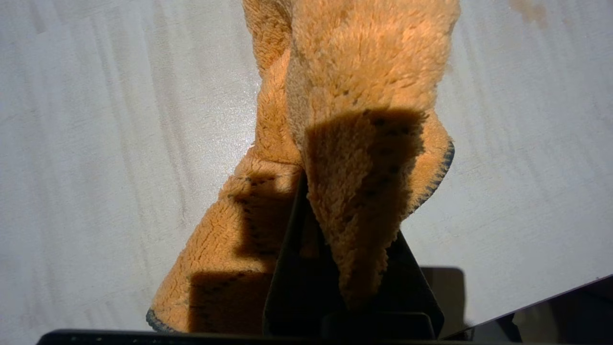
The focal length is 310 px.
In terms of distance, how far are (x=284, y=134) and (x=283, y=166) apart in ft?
0.04

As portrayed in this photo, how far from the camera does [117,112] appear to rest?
147 mm

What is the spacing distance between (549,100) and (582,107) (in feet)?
0.06

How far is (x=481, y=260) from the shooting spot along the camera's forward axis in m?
0.15

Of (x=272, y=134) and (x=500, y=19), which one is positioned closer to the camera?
(x=272, y=134)

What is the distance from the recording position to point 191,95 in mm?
148

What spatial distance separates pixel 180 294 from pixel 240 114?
0.08 meters

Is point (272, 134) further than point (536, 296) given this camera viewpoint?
No

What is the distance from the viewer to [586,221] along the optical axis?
15.0cm

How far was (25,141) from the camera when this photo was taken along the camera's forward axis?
0.15m

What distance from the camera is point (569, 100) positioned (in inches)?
5.97

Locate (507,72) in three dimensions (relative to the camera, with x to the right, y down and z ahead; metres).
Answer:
(0.099, -0.051, 0.151)

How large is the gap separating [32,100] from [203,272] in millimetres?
119

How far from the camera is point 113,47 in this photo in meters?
0.15

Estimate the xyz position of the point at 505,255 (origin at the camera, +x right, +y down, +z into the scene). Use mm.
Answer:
(96, 38, 149)

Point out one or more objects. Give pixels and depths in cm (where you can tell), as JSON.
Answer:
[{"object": "orange cloth", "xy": [334, 119]}, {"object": "tabletop", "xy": [96, 119], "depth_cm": 14.7}]

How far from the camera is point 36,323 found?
143 millimetres
